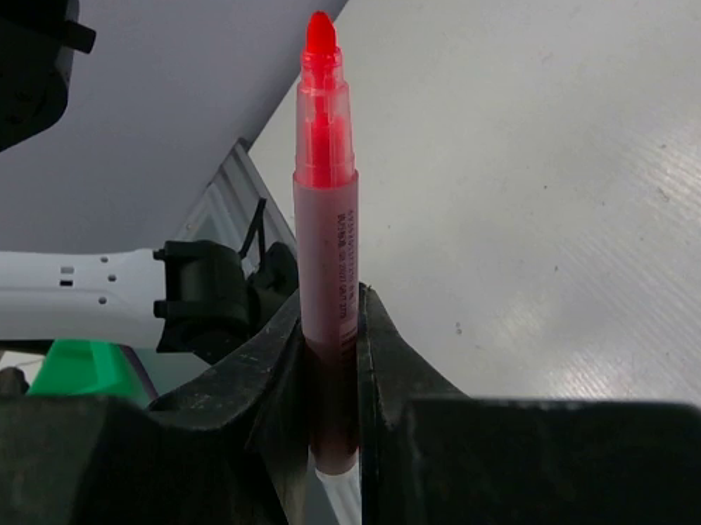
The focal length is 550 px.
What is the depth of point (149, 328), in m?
0.398
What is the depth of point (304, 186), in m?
0.090
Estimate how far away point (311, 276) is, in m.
0.100
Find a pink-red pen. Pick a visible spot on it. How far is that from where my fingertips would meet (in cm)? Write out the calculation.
Where the fingertips would meet: at (336, 300), depth ≈ 14.9 cm
Pink-red pen: at (324, 154), depth ≈ 8.7 cm
Ahead = object depth − fingertip depth = 8.7 − 14.9 = -6.2 cm
Right of the fingertips ≈ 0.0 cm
Down from the fingertips ≈ -3.1 cm
Straight-line distance = √(ahead² + right² + down²) = √((-6.2)² + 0.0² + (-3.1)²) = 6.9 cm
